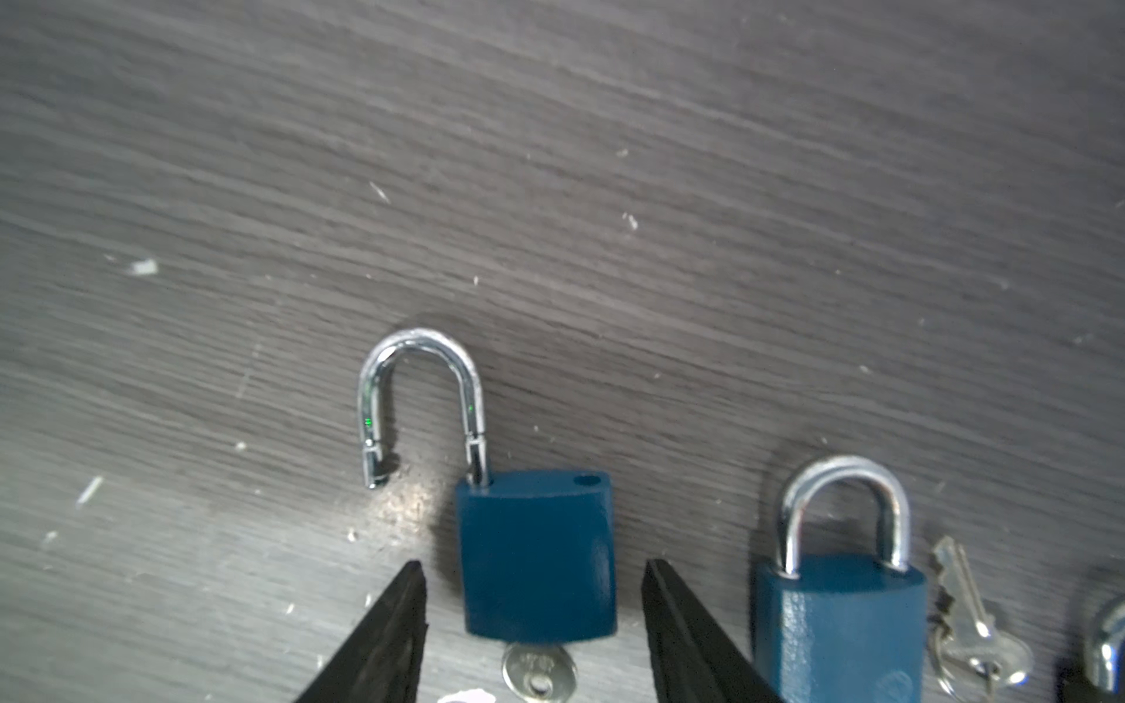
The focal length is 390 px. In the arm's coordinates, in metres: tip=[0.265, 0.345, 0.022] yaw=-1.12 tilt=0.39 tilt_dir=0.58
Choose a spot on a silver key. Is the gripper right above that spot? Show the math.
Silver key: pixel (539, 669)
Going straight down, the gripper lands at: (533, 581)
Gap right in the picture ≈ 0.001 m
Gap up in the picture ≈ -0.030 m
Picture right, in the arm's axes = (cos(yaw), sin(yaw)) = (cos(-1.12), sin(-1.12)) = (0.436, -0.900)
Picture up, in the arm's axes = (-sin(yaw), cos(yaw)) = (0.900, 0.436)
Move = gap right × picture right + gap up × picture up = 0.001 × (0.436, -0.900) + (-0.030) × (0.900, 0.436) = (-0.027, -0.014) m
Target = tip + move = (0.265, 0.345) + (-0.027, -0.014) = (0.238, 0.331) m
Length of the move = √((-0.027)² + (-0.014)²) = 0.030 m
Lined up (within 0.02 m)? 0.030 ≥ 0.02, so no
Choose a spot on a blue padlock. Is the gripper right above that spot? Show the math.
Blue padlock: pixel (535, 554)
Going straight down, the gripper lands at: (533, 581)
Gap right in the picture ≈ 0.000 m
Gap up in the picture ≈ 0.010 m
Picture right, in the arm's axes = (cos(yaw), sin(yaw)) = (cos(-1.12), sin(-1.12)) = (0.436, -0.900)
Picture up, in the arm's axes = (-sin(yaw), cos(yaw)) = (0.900, 0.436)
Move = gap right × picture right + gap up × picture up = 0.000 × (0.436, -0.900) + 0.010 × (0.900, 0.436) = (0.009, 0.004) m
Target = tip + move = (0.265, 0.345) + (0.009, 0.004) = (0.274, 0.349) m
Length of the move = √(0.009² + 0.004²) = 0.010 m
Lined up (within 0.02 m)? 0.010 < 0.02, so yes
